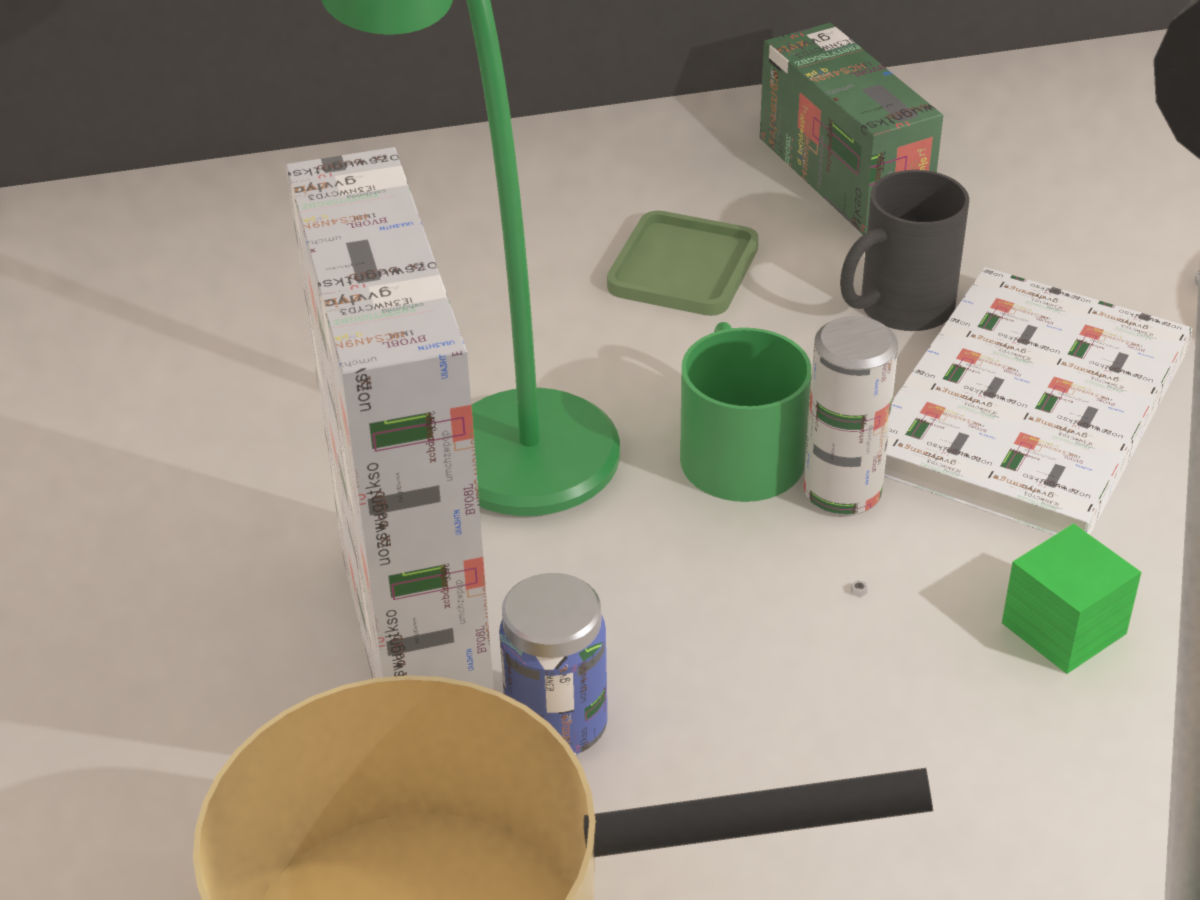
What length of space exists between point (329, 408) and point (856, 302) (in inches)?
18.97

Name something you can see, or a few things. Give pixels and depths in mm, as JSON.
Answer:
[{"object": "box", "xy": [842, 118], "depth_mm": 1501}, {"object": "can", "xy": [849, 414], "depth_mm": 1222}]

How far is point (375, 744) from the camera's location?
3.468ft

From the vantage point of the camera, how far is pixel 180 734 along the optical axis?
115.2 cm

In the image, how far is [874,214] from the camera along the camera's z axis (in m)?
1.395

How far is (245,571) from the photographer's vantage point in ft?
4.119

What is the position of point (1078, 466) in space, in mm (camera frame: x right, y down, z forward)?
(322, 11, 1288)

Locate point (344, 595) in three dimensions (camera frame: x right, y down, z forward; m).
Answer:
(-0.165, 0.094, 1.237)

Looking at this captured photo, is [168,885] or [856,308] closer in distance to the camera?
[168,885]

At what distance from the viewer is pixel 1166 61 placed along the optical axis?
0.579 m

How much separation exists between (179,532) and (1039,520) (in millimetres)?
574

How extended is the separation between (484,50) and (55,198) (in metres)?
0.593

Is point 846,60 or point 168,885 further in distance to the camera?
point 846,60

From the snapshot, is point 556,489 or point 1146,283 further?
point 1146,283

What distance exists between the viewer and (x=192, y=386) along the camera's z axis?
1.401m

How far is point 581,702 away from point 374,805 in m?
0.131

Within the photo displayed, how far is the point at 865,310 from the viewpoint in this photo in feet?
4.768

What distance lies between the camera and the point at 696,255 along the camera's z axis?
59.38 inches
